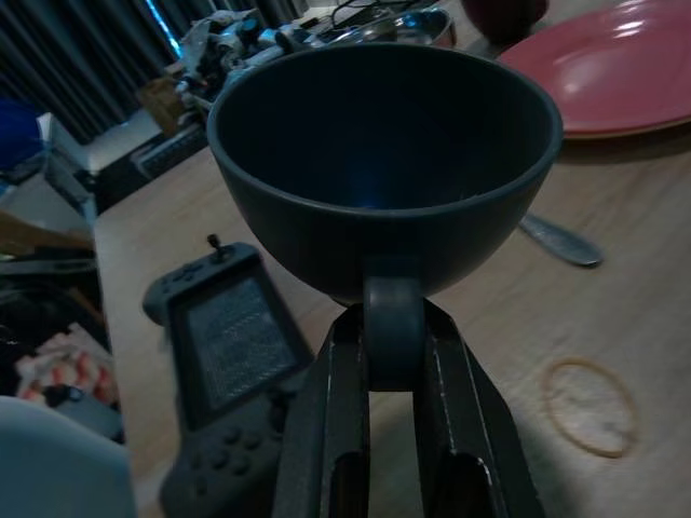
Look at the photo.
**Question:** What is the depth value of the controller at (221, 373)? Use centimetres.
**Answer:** roughly 23.2 cm

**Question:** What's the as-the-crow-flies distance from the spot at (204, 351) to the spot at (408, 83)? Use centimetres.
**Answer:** roughly 18.1 cm

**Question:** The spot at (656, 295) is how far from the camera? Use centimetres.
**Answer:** roughly 21.7 cm

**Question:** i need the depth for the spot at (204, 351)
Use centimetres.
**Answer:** roughly 24.8 cm

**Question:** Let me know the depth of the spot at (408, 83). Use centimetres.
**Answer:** roughly 14.7 cm

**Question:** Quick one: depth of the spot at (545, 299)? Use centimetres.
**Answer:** roughly 23.6 cm

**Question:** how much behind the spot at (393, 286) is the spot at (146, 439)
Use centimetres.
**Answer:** roughly 18.2 cm

